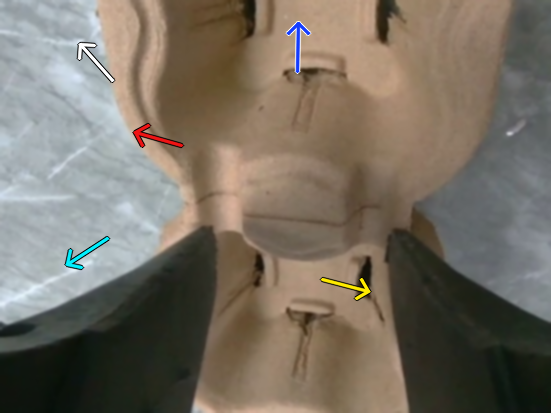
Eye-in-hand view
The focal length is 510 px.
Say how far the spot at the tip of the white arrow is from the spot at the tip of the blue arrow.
From the spot at the tip of the white arrow to the spot at the tip of the blue arrow it is 0.103 m.
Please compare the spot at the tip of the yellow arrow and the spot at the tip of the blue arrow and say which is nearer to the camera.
Of the spot at the tip of the yellow arrow and the spot at the tip of the blue arrow, the camera is closer to the spot at the tip of the blue arrow.
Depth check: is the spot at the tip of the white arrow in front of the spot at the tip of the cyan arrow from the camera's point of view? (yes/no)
Yes.
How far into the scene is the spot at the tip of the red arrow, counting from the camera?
The spot at the tip of the red arrow appears at a camera distance of 0.152 m.
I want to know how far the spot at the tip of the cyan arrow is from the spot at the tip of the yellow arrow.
A string stretched from the spot at the tip of the cyan arrow to the spot at the tip of the yellow arrow would measure 0.167 m.
